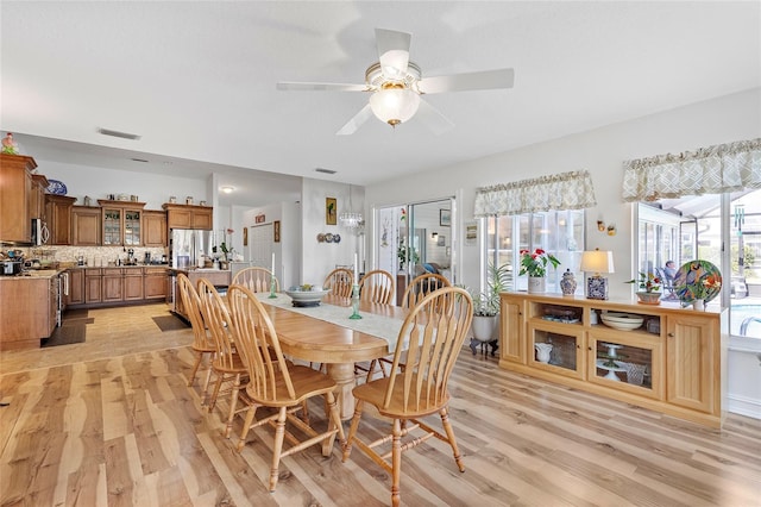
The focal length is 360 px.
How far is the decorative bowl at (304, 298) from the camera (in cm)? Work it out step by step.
Edges: (286, 294), (327, 292)
Real span ≈ 33.4 cm
Apparent span = √((327 − 286)² + (294 − 292)²) = 41 px
Distance from the camera = focal length × real span ÷ apparent span = 360 × 33.4 ÷ 41 = 293.3 cm
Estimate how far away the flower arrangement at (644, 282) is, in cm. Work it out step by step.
Edges: (625, 282), (662, 282)
Real span ≈ 29.8 cm
Apparent span = 662 − 625 = 37 px
Distance from the camera = focal length × real span ÷ apparent span = 360 × 29.8 ÷ 37 = 289.9 cm
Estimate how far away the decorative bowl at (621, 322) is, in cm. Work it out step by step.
Edges: (600, 318), (643, 323)
Real span ≈ 35.6 cm
Apparent span = √((643 − 600)² + (323 − 318)²) = 43 px
Distance from the camera = focal length × real span ÷ apparent span = 360 × 35.6 ÷ 43 = 298.0 cm
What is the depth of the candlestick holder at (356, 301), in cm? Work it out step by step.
Edges: (355, 283), (355, 320)
Real span ≈ 25.0 cm
Apparent span = 320 − 283 = 37 px
Distance from the camera = focal length × real span ÷ apparent span = 360 × 25.0 ÷ 37 = 243.2 cm
